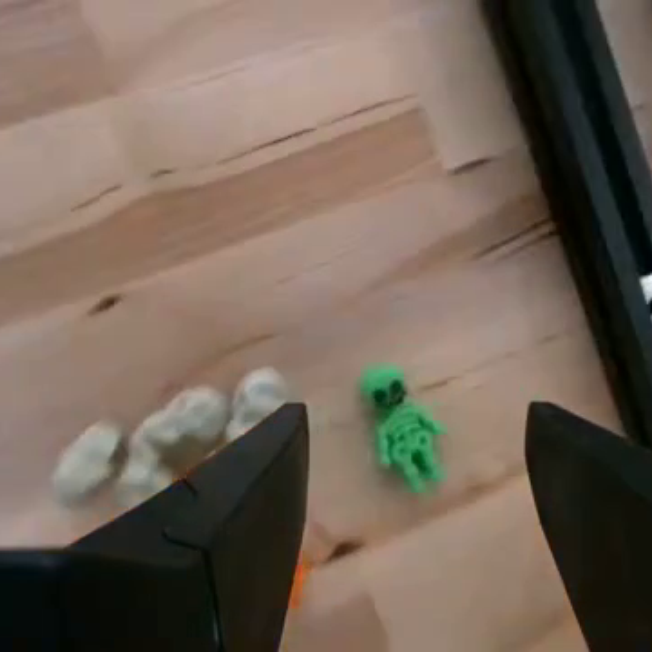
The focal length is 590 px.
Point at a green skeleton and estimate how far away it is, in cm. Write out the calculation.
Location: (402, 430)
Edges: (393, 367), (421, 492)
Size in the image = sqrt((421 - 393)^2 + (492 - 367)^2) = 128 px
Physical size ≈ 3.4 cm
Distance = focal length * physical size / size in the image = 590 * 3.4 / 128 = 15.7 cm
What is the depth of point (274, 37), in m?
0.146
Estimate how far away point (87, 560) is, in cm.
3.8
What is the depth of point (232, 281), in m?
0.146
